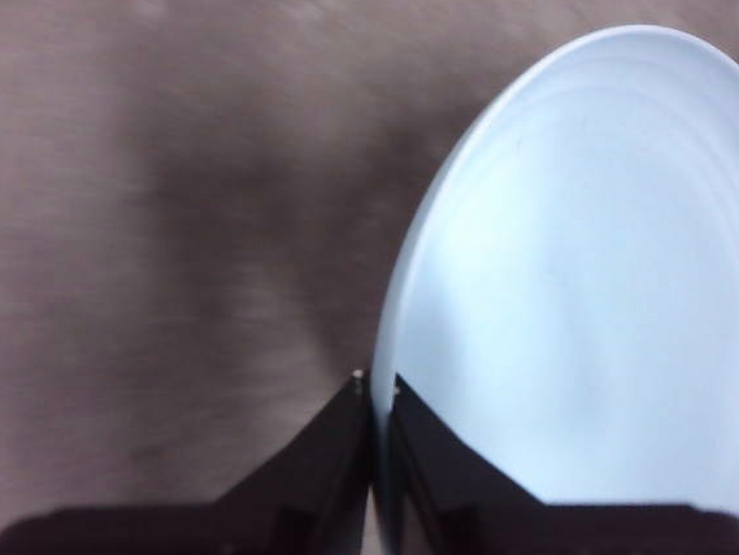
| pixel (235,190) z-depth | 0.271 m |
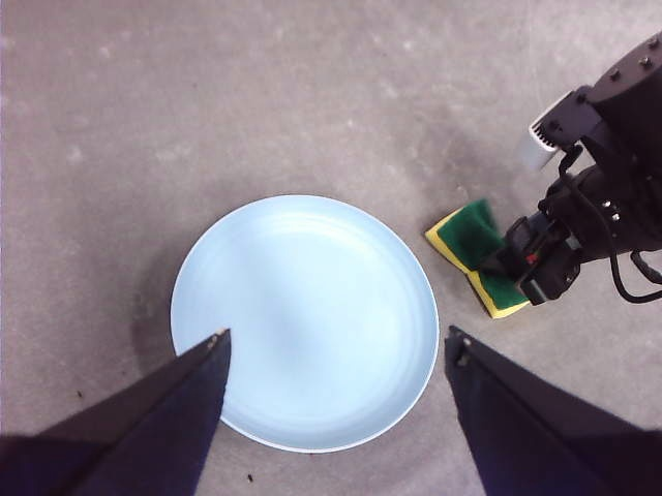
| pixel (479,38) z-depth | 0.626 m |
